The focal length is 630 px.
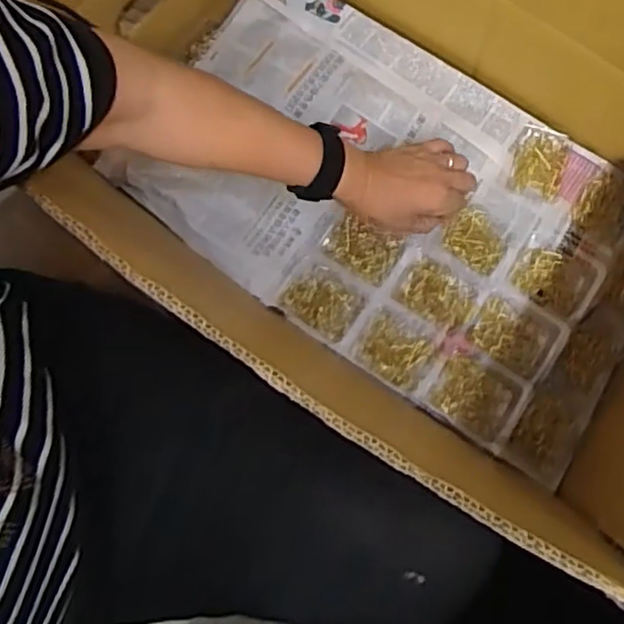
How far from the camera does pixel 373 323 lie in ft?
2.05

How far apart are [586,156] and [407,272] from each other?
0.757 feet

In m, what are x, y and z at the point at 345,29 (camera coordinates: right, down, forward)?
(0.038, -0.323, 0.672)

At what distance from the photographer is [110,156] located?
65.5 cm

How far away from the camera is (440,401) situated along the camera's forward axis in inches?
23.80

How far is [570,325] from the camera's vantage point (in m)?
0.59

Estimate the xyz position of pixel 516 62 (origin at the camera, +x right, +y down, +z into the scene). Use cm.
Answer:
(20.8, -25.4, 57.9)

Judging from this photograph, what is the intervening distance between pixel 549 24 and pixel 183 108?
12.96 inches

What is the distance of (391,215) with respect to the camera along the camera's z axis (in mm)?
549

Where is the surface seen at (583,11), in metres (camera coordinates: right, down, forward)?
(0.224, -0.248, 0.453)

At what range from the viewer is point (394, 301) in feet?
2.04

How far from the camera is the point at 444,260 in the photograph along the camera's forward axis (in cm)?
62.2

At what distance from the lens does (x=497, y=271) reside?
0.61m

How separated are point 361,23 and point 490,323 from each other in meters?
0.37

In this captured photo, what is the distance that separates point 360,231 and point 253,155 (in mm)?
199

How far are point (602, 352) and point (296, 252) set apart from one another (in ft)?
1.06

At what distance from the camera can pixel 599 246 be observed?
598 mm
